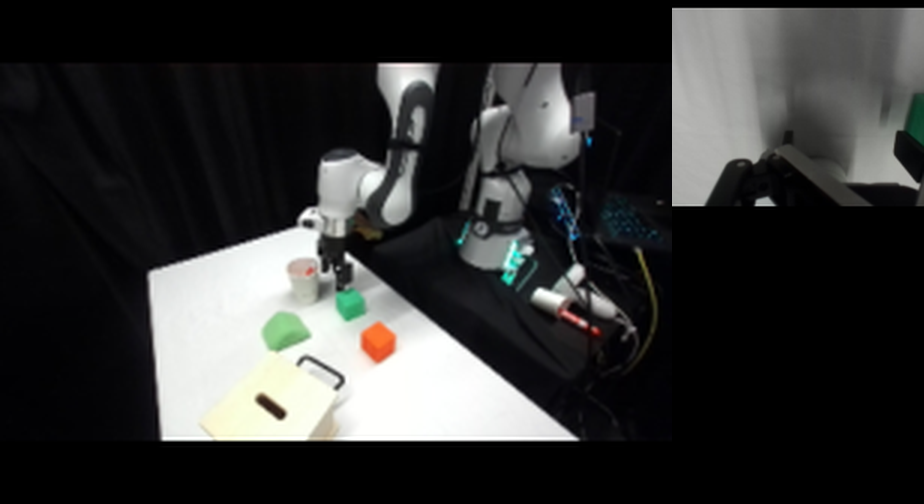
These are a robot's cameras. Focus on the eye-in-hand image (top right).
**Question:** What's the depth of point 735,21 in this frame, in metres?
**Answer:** The depth is 0.158 metres.

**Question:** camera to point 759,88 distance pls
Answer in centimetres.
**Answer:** Point 759,88 sits about 18.2 centimetres away.

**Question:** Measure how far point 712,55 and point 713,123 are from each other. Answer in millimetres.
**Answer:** My estimate is 70 millimetres.

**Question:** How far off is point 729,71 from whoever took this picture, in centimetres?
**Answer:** The camera is 17.8 centimetres from point 729,71.

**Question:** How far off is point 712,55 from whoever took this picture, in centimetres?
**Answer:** It's about 17.4 centimetres away.

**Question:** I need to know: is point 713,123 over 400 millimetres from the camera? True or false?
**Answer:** False.

